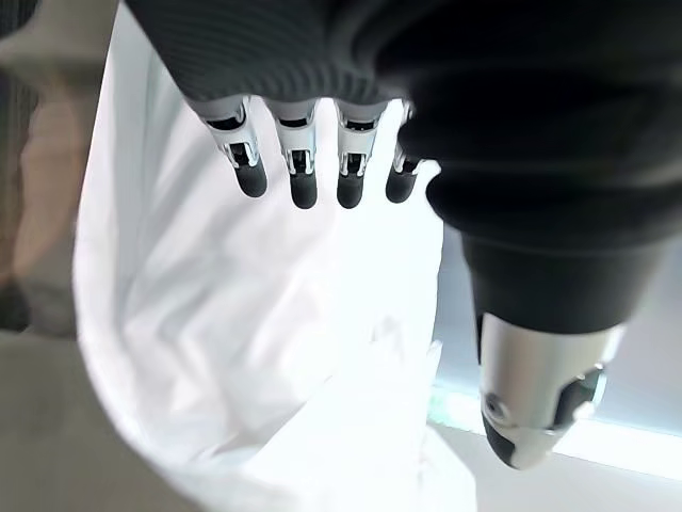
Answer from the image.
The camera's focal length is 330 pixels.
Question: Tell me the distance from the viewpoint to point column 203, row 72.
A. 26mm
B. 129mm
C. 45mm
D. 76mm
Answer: D

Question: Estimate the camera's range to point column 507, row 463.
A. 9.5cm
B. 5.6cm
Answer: A

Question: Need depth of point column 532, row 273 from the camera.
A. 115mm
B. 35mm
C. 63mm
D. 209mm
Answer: C

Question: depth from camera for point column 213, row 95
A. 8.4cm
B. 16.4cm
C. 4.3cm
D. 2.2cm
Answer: A

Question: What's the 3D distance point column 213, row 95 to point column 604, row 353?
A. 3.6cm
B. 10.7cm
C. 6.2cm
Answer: B

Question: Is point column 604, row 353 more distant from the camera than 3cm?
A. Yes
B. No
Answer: A

